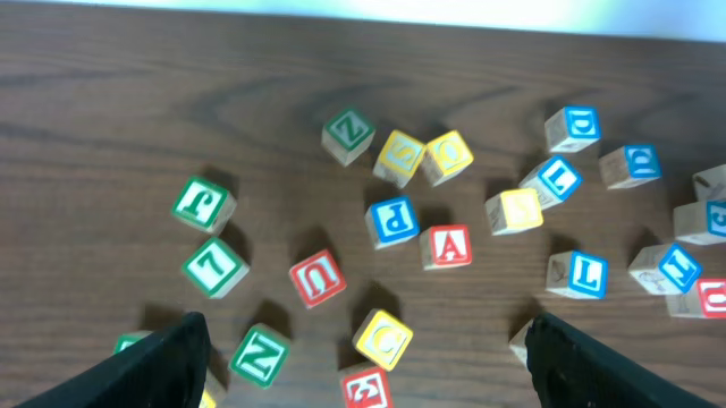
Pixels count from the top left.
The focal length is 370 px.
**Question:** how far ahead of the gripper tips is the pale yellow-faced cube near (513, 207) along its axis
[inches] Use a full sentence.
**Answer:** Along the tool axis, the pale yellow-faced cube near (513, 207) sits beyond the tool tip by 7.3 inches.

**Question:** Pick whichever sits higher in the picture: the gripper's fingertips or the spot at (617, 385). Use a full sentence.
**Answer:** The gripper's fingertips are higher in the picture.

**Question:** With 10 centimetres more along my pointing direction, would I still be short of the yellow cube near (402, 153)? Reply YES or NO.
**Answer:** YES

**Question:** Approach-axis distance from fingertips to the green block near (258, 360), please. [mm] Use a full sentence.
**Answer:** For the fingertips to be even with the green block near (258, 360), the arm must advance 96 millimetres.

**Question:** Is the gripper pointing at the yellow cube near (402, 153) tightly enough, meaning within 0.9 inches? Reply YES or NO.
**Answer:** NO

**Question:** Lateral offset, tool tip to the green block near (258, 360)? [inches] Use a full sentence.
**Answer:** Centering the tool tip on the green block near (258, 360) calls for a sideways translation of 2.7 inches to the left.

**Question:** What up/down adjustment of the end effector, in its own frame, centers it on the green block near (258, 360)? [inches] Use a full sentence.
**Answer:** The gripper's vertical error to the green block near (258, 360), expressed in its own frame, is 4.8 inches down.

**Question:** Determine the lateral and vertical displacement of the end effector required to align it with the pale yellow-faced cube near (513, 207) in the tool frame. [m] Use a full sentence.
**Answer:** In the tool frame, pointing the fingers straight at the pale yellow-faced cube near (513, 207) calls for a shift of 0.115 metres to the right and 0.057 metres down.

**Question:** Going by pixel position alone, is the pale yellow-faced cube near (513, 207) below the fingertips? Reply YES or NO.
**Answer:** NO.

